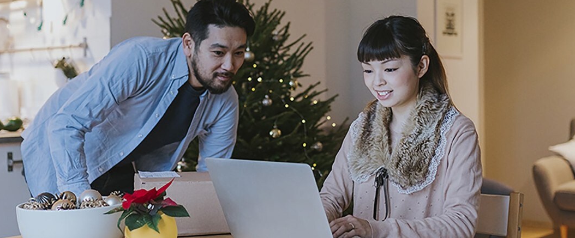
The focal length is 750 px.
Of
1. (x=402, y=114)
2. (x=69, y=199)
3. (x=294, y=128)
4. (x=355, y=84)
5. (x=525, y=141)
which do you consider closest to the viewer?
(x=69, y=199)

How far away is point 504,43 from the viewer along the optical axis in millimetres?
5991

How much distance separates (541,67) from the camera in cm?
585

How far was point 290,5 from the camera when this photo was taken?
4.18 m

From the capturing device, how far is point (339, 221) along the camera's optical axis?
153 cm

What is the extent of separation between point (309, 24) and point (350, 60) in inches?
15.9

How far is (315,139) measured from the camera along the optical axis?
11.1ft

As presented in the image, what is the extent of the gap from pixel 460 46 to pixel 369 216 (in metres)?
3.01

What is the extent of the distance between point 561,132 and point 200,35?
435 centimetres

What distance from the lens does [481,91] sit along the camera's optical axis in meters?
5.94

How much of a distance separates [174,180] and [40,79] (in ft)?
7.42

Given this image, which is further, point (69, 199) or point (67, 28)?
point (67, 28)

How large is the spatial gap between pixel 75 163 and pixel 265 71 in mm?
1364

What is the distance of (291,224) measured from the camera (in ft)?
4.68

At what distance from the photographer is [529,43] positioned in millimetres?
5885

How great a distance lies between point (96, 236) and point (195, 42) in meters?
0.90

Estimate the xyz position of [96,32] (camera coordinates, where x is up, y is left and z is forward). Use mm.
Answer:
(391, 862, 3361)

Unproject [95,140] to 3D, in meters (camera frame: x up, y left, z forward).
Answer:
(-0.07, 0.59, 2.30)

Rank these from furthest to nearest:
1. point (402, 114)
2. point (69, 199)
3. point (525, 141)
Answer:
point (525, 141) → point (402, 114) → point (69, 199)

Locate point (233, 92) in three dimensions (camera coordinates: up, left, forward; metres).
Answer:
(0.09, 0.17, 2.41)

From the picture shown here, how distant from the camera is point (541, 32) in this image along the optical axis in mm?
5828

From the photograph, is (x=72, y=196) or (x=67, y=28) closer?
(x=72, y=196)

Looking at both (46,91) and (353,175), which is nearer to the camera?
(353,175)
